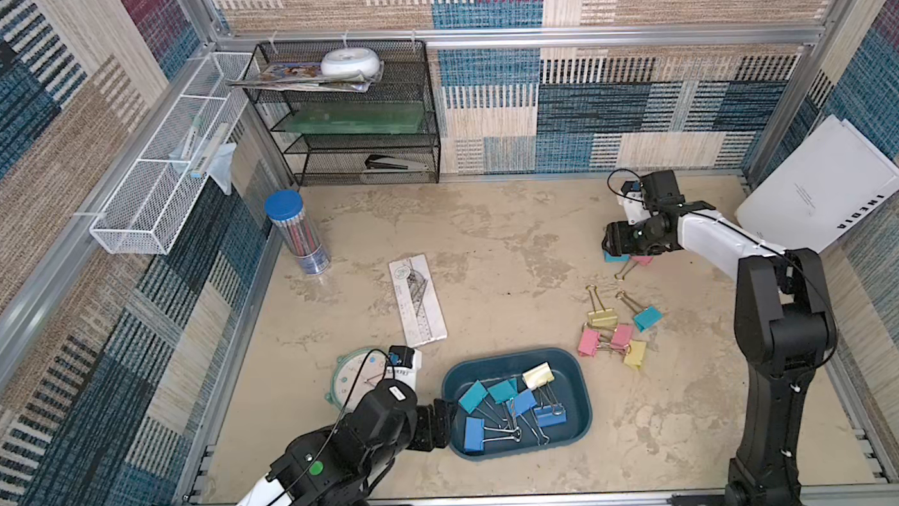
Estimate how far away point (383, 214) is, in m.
1.162
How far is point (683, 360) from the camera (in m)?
0.921
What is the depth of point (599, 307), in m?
0.994
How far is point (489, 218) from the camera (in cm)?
115.0
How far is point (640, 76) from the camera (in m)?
1.065
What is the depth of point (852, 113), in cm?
91.7
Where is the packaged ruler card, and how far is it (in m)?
(423, 322), 0.972 m
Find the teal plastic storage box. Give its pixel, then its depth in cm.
(503, 402), 85.5 cm
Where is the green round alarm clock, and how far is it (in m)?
(354, 370), 0.892 m
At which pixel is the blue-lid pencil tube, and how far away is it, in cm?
(286, 209), 91.5 cm
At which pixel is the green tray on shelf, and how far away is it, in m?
(393, 116), 1.079 m
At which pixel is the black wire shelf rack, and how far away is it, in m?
(334, 109), 1.066 m
